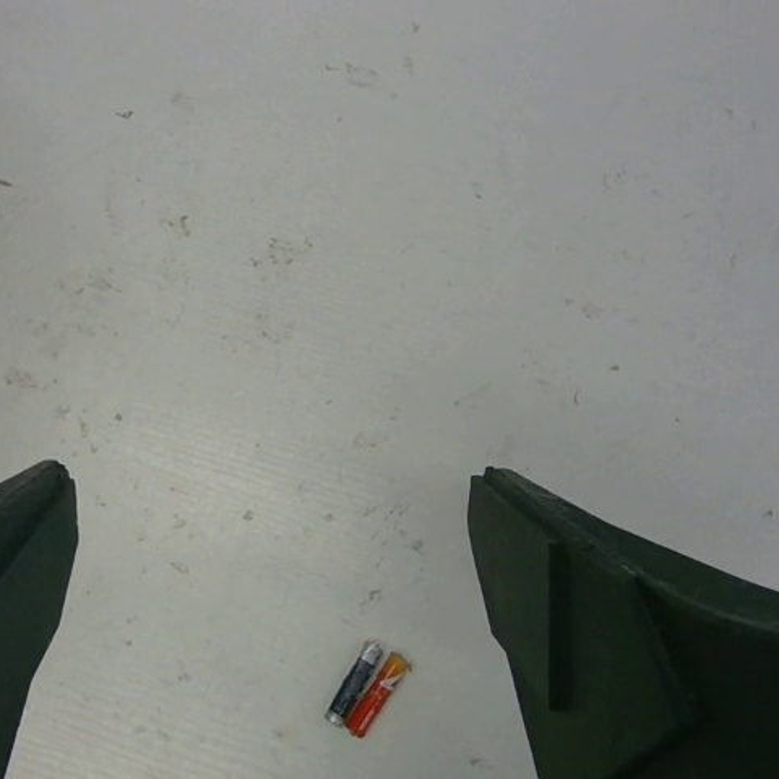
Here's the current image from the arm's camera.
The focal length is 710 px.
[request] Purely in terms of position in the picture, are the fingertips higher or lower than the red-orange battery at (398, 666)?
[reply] higher
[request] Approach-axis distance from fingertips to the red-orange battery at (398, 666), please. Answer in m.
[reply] 0.035
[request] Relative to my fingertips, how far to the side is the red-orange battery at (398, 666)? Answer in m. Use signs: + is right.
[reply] 0.058
